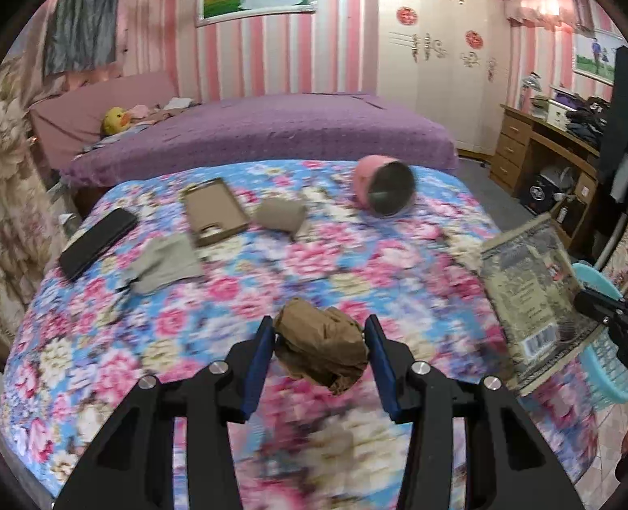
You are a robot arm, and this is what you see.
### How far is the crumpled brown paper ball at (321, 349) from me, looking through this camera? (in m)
Close to 0.098 m.

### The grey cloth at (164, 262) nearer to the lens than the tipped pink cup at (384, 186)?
yes

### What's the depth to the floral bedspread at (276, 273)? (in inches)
Its depth is about 9.5 in.

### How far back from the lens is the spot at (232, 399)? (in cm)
Approximately 6.4 cm.

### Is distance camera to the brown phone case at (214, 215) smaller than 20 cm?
no

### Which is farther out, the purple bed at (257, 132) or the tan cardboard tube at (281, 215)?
That's the purple bed.

